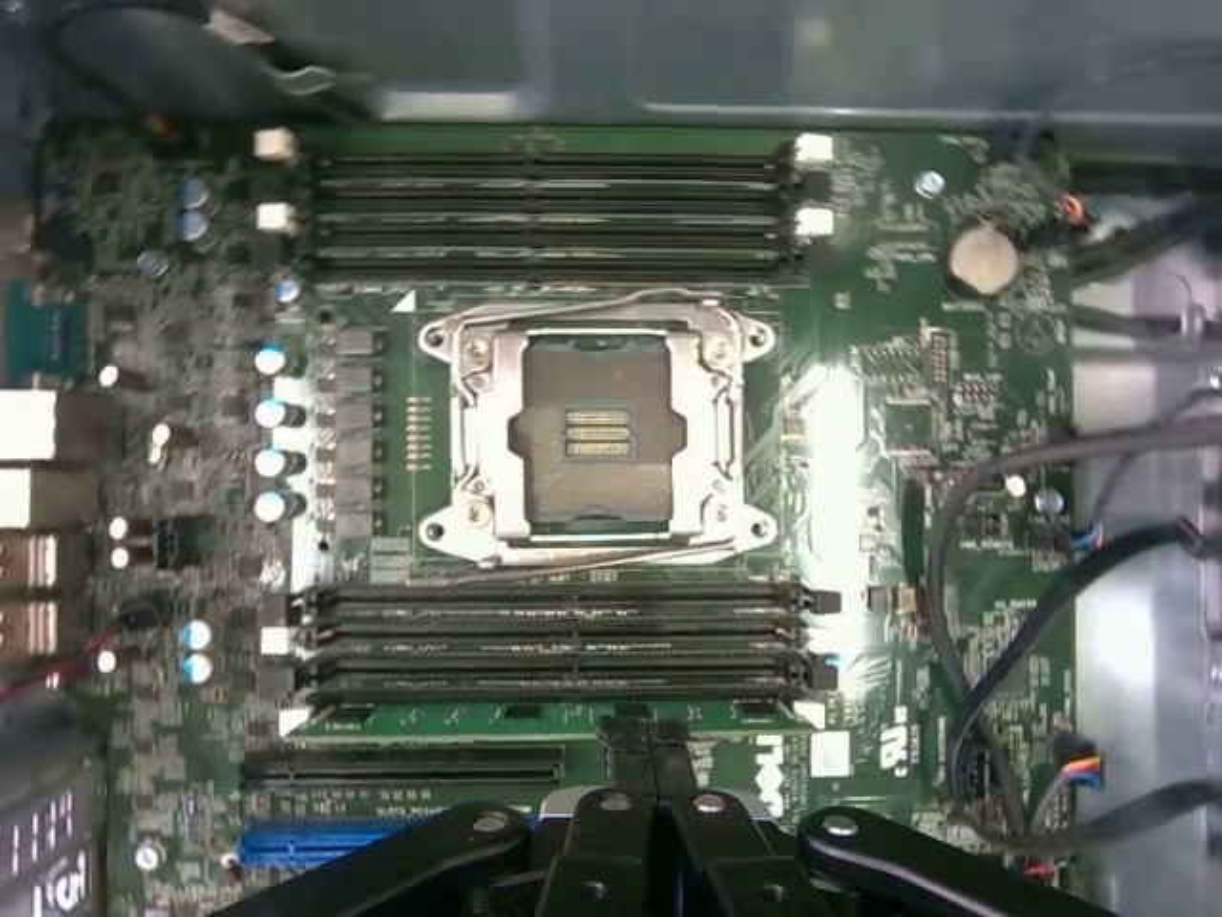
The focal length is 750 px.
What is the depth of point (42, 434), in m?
0.186
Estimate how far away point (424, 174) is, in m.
0.217
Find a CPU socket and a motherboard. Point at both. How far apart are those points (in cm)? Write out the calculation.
CPU socket: pixel (596, 411), depth ≈ 21.7 cm
Motherboard: pixel (510, 440), depth ≈ 21.4 cm
Gap in the image plane ≈ 2.6 cm
Depth gap = 21.7 - 21.4 = 0.3 cm
Straight-line distance = √(gap in the image plane² + depth gap²) = √(2.6² + 0.3²) = 2.6 cm
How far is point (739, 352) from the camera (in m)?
0.217
